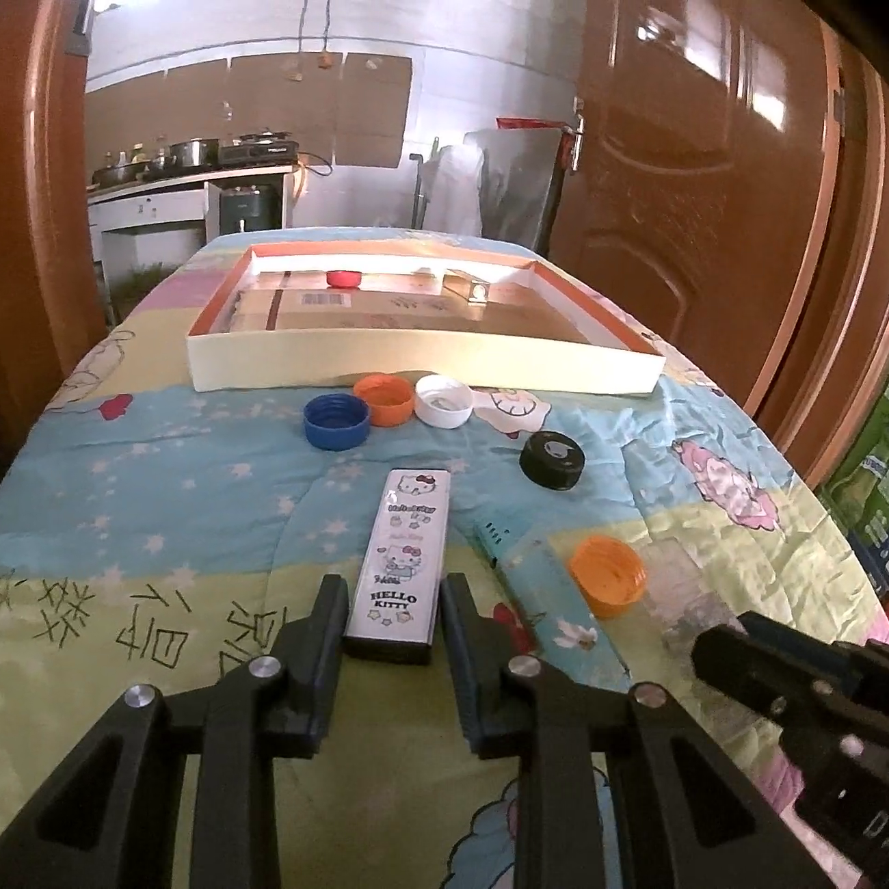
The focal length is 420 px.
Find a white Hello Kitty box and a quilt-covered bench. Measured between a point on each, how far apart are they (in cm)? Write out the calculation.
White Hello Kitty box: pixel (405, 558), depth: about 13.0 cm
Quilt-covered bench: pixel (128, 520), depth: about 13.9 cm
Offset across the image: about 10.7 cm
Depth offset = 13.9 - 13.0 = 0.9 cm
Straight-line distance = sqrt(offset across the image^2 + depth offset^2) = sqrt(10.7^2 + 0.9^2) = 10.7 cm
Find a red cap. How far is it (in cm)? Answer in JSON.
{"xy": [345, 277], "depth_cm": 32.0}
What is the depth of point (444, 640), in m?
0.117
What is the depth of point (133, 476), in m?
0.155
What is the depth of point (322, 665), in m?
0.081
